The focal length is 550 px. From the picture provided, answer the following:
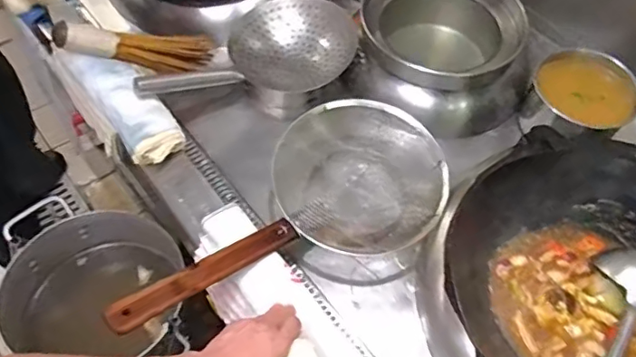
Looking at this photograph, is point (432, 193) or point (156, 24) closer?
point (432, 193)

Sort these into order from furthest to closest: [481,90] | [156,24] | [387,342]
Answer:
[156,24], [481,90], [387,342]

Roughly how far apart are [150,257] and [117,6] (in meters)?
0.557

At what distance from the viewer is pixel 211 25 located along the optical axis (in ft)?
3.799

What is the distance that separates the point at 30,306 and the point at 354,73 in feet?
2.526

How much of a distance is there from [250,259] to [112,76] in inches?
16.83

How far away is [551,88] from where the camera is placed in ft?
3.440

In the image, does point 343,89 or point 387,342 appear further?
point 343,89

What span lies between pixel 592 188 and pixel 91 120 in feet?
2.835

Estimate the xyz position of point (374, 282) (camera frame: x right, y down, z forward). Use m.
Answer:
(0.094, 0.173, 0.924)

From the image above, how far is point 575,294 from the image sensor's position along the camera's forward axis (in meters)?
0.805

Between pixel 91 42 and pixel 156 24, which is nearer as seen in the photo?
pixel 91 42

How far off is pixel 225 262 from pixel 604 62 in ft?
2.607

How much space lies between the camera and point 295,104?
1100 mm

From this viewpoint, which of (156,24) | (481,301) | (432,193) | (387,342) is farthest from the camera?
(156,24)

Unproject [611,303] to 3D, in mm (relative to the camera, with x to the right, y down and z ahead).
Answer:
(418, 178, 791)

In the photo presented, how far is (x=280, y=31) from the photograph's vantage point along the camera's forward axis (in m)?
1.134

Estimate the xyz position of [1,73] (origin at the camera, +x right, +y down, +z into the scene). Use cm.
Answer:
(-60.2, -19.9, 105.5)

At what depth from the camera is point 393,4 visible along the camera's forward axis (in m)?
1.144

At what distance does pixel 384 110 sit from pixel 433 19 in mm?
271

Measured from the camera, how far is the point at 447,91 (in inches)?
41.75

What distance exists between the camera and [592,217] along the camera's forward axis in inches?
34.00

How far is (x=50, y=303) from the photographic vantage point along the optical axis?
1.088 metres
